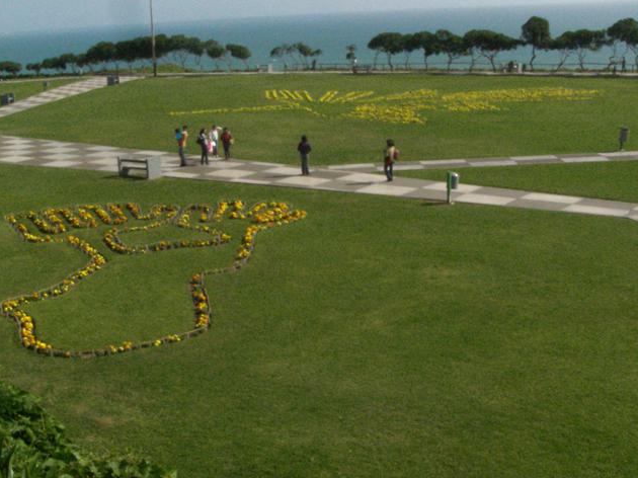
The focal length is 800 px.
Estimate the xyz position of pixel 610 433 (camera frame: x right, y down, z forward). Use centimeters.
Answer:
(418, 280, 1150)

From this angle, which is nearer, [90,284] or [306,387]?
[306,387]

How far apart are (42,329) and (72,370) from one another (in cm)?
214

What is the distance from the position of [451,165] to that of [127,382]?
20.4 m

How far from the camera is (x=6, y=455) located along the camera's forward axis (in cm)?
717

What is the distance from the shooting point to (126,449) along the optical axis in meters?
10.6

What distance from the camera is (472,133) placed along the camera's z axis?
39082 millimetres

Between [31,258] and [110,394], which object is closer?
[110,394]

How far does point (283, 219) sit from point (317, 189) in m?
3.97

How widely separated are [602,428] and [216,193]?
1783cm

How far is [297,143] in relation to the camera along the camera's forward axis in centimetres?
3739

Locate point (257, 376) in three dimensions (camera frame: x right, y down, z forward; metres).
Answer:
(-1.05, 2.35, 13.68)

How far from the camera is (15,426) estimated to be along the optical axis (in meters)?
8.78

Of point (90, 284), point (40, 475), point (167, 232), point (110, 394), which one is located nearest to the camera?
point (40, 475)

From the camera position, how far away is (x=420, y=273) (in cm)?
1873

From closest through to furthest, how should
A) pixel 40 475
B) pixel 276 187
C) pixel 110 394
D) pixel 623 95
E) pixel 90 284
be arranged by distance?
pixel 40 475 → pixel 110 394 → pixel 90 284 → pixel 276 187 → pixel 623 95

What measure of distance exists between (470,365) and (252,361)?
383 centimetres

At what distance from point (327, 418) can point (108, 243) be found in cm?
1142

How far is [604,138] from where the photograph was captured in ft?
120

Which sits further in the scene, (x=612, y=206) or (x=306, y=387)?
(x=612, y=206)

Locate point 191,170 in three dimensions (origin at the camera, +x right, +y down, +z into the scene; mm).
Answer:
(-4923, -2644, 31065)

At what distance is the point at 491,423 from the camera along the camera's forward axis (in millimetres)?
11888

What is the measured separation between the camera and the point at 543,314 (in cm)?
1604
